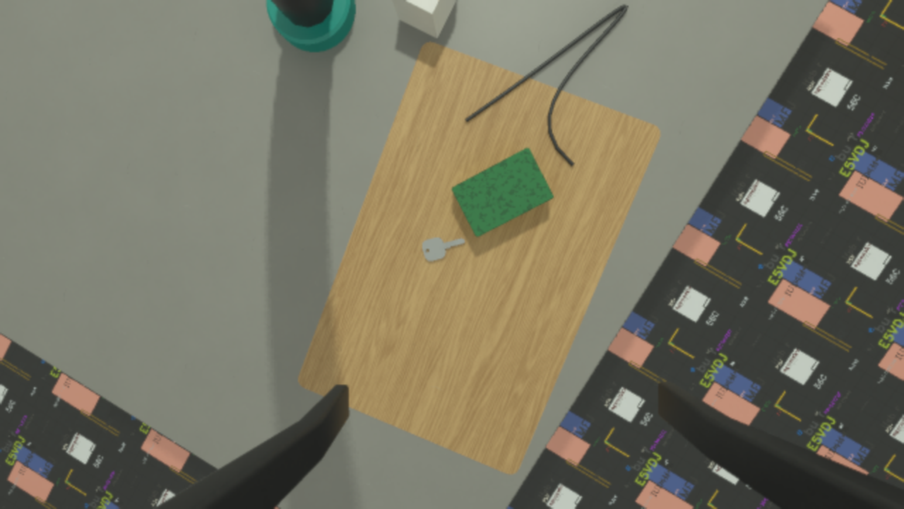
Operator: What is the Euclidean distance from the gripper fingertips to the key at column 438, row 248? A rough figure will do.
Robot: Around 30cm, I'd say.
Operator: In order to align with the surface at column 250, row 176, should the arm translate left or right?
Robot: Left, I think.
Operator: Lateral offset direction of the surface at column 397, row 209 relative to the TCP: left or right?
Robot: Easy: left.
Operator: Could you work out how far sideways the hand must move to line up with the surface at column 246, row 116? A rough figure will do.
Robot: Should be 25cm to the left.
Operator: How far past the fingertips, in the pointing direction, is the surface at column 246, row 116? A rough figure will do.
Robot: 31cm.
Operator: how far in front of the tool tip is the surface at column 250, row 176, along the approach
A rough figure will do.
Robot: Still 31cm.
